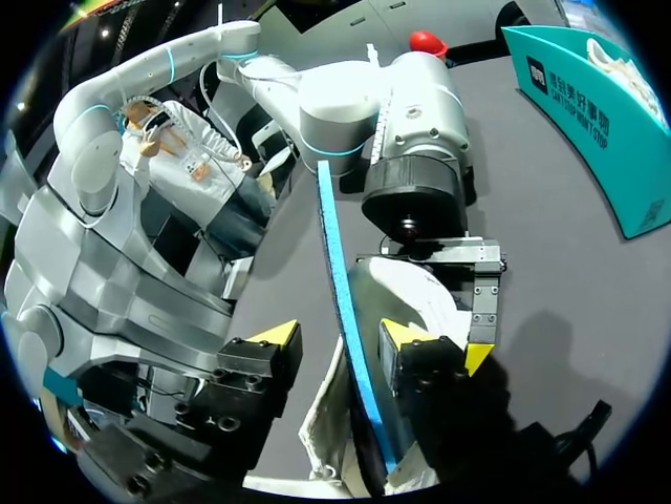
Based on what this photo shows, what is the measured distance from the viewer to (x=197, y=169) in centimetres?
84.9

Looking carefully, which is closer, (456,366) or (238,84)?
(456,366)

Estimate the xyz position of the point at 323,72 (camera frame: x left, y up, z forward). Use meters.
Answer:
(0.017, 0.206, 0.213)

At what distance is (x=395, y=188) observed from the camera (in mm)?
122

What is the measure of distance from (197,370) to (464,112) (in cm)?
104.1

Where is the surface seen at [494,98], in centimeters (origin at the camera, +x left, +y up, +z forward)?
(-31.2, 28.7, 28.8)

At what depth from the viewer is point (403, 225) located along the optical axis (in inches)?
5.49

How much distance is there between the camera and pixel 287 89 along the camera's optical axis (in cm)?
30.3

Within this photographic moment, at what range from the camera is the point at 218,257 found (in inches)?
42.22

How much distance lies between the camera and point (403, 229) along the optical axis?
141mm

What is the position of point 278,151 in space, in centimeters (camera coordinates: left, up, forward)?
(67.0, 102.3, 229.7)

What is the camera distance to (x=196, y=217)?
0.948 meters

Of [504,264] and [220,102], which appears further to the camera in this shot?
[220,102]

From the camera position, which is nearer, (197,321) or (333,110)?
(333,110)

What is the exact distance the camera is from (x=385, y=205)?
0.444 ft

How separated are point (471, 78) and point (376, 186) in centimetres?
54.6

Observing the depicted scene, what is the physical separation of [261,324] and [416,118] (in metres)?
0.358

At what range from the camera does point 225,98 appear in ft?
7.122

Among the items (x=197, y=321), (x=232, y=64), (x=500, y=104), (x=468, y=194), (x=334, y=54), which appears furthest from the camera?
(x=334, y=54)

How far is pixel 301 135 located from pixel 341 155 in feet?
0.218

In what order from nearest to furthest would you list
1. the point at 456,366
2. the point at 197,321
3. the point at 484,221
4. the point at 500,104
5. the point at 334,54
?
the point at 456,366 < the point at 484,221 < the point at 500,104 < the point at 197,321 < the point at 334,54

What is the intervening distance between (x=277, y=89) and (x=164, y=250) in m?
0.876

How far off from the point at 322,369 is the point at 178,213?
1037 mm
